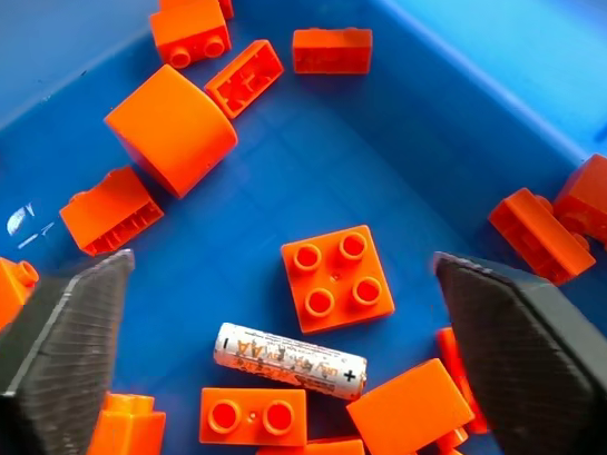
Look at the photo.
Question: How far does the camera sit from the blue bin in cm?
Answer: 17.0

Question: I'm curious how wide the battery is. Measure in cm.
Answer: 1.3

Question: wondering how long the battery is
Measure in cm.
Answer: 4.7

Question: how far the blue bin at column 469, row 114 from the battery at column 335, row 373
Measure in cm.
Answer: 11.3

